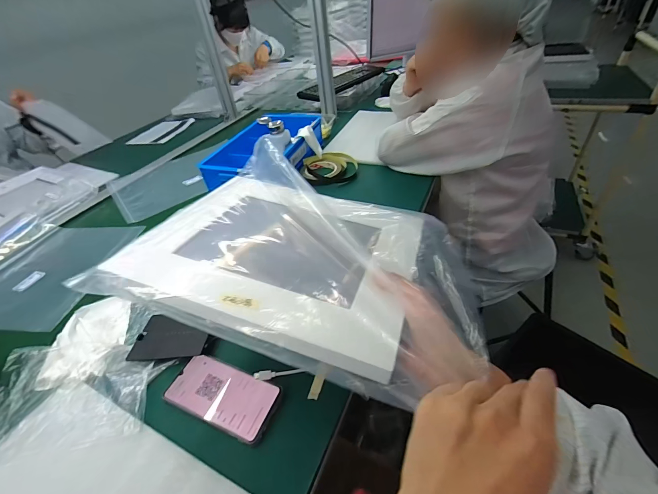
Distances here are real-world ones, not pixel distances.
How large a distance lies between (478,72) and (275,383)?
76.1 centimetres

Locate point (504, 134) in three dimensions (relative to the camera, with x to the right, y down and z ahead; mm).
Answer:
(377, -240, 669)

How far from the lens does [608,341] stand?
1.270 metres

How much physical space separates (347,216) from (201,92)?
123.5 centimetres

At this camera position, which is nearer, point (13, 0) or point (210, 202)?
point (210, 202)

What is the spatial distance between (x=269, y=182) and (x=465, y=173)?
0.530 m

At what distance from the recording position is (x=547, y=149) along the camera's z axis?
0.738 meters

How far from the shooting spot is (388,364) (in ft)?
0.823

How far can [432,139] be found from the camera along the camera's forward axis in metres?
0.702

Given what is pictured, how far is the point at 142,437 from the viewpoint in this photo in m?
0.370

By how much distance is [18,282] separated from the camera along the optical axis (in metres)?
0.649

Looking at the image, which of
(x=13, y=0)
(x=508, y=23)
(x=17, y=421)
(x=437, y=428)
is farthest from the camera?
(x=13, y=0)

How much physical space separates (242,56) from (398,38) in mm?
1096

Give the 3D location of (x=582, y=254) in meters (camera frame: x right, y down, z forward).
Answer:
(1.180, 0.036, 1.455)

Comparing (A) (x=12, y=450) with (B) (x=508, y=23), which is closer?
(A) (x=12, y=450)

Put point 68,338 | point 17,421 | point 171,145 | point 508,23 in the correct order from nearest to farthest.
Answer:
point 17,421 < point 68,338 < point 508,23 < point 171,145

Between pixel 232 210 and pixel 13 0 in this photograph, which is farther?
pixel 13 0

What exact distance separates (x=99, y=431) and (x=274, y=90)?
1.398m

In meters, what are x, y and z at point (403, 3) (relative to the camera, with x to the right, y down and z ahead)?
(0.280, -0.912, 1.171)

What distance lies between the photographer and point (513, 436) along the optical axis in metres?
0.173

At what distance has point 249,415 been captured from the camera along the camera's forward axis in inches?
14.93

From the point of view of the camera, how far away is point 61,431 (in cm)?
38.5

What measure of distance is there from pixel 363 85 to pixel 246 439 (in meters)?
1.302
